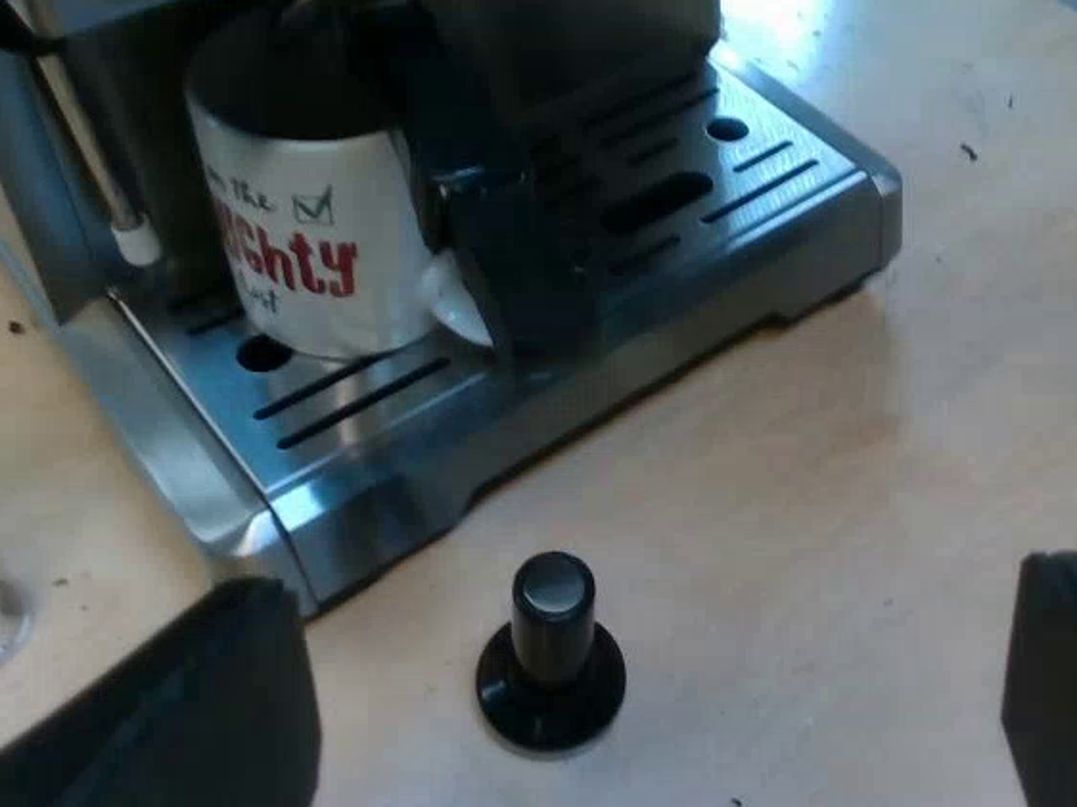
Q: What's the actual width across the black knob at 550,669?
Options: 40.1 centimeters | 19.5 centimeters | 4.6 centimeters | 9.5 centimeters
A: 4.6 centimeters
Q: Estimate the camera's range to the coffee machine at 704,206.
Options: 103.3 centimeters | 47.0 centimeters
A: 47.0 centimeters
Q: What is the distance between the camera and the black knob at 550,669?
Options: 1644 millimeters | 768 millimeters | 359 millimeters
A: 359 millimeters
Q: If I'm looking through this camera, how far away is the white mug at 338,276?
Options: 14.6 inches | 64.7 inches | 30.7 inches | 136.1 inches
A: 14.6 inches
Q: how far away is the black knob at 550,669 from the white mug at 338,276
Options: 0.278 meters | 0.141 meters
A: 0.141 meters
